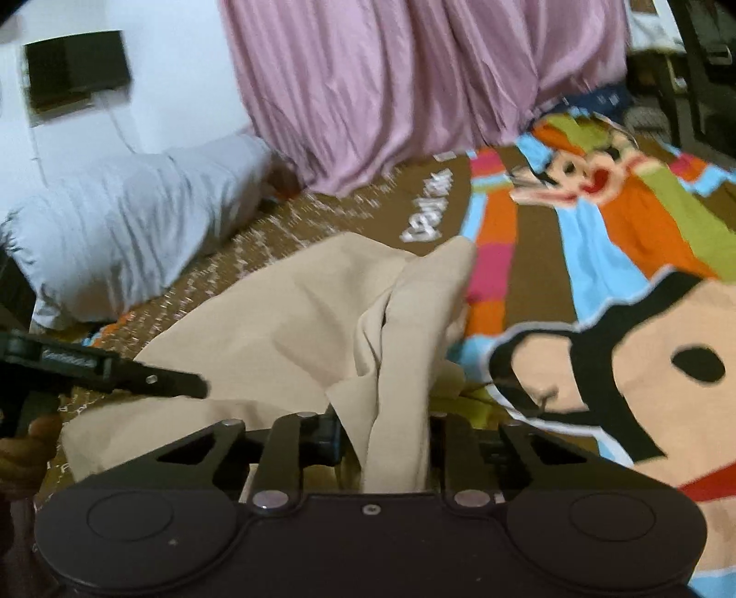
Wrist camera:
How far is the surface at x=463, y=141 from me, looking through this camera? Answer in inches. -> 46 inches
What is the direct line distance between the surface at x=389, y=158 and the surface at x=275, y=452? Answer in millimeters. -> 1135 millimeters
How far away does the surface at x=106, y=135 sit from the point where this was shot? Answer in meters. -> 1.30 meters
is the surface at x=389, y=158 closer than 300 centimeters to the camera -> yes
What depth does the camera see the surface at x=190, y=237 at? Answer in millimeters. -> 907 millimeters
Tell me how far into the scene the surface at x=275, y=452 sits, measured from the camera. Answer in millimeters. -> 70 millimeters
